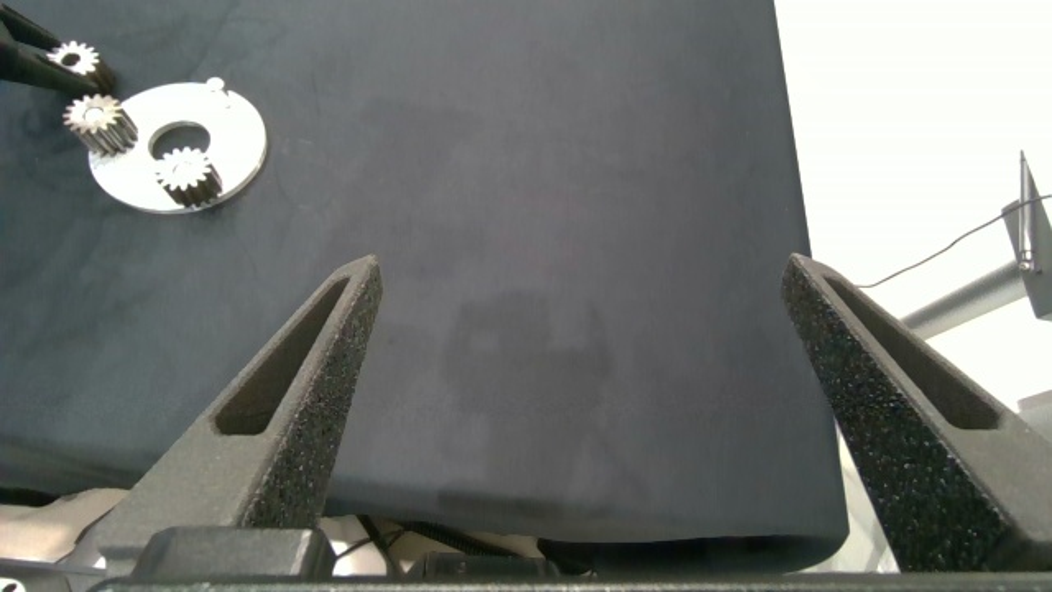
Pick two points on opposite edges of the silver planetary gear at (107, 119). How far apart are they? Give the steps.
Real size ≈ 4.1 cm
Edges: (84, 143), (121, 106)
Size in the image = √((121 − 84)² + (143 − 106)²) = 52 px
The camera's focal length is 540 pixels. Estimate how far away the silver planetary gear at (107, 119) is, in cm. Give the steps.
Distance = focal length × real size / size in the image = 540 × 4.1 / 52 = 42.6 cm
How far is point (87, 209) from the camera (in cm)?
43.0
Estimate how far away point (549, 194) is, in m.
0.49
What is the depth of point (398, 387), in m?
0.40
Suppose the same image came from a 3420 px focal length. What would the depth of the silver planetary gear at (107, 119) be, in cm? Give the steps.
Distance = focal length × real size / size in the image = 3420 × 4.1 / 52 = 269.7 cm
